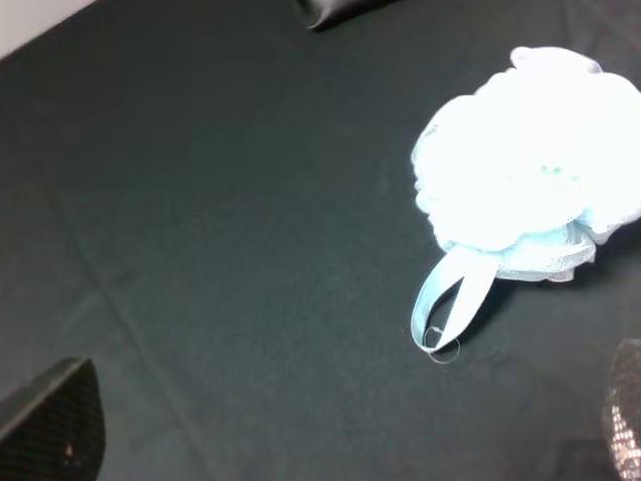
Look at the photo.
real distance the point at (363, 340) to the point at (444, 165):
122 mm
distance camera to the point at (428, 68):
466 mm
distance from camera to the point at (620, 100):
318 mm
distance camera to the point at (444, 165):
356 mm
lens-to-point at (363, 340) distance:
396 mm
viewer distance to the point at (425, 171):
370 mm
